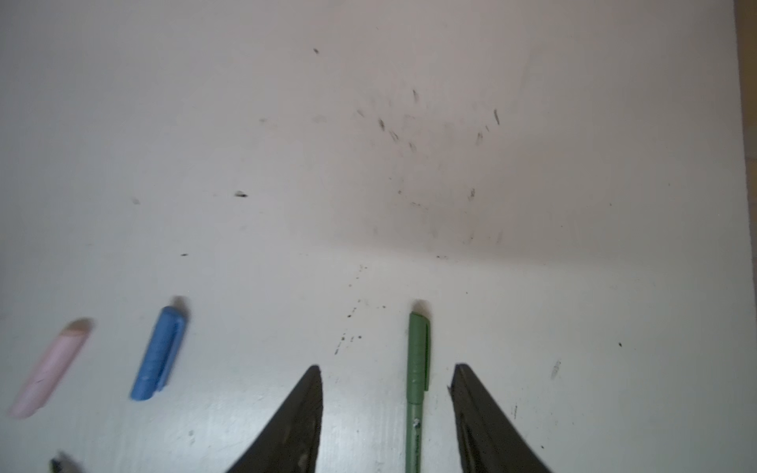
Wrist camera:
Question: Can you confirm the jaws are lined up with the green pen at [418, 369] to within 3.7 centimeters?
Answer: no

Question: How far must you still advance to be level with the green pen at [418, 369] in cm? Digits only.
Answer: 6.7

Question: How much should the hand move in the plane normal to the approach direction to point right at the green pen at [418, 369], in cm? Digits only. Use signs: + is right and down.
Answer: 2.4, 8.4

